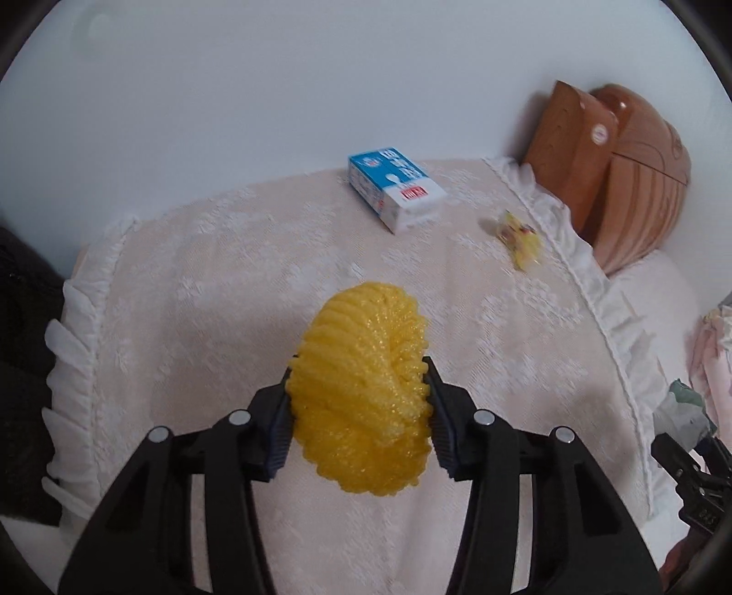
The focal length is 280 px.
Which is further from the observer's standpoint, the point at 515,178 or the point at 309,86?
the point at 515,178

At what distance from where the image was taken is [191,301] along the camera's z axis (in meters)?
0.235

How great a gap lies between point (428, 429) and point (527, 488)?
0.167 meters

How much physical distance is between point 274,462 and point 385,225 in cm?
26.6

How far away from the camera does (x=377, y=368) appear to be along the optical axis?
9.3 cm

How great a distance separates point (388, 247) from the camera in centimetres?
28.2

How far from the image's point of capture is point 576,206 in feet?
1.198

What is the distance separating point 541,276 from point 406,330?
0.828 feet

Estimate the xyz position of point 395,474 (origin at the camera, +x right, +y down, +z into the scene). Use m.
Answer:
(0.012, 0.059, 0.081)

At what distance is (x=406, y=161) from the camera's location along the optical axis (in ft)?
0.986

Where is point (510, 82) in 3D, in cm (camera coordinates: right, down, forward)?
(21.8, -31.5, 27.7)

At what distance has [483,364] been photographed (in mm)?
219

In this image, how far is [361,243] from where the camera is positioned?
0.283 meters

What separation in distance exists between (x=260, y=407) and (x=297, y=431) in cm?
1.7

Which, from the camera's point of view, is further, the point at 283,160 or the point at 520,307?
the point at 283,160

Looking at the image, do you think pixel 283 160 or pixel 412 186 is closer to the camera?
pixel 412 186

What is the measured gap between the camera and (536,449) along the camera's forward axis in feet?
0.207
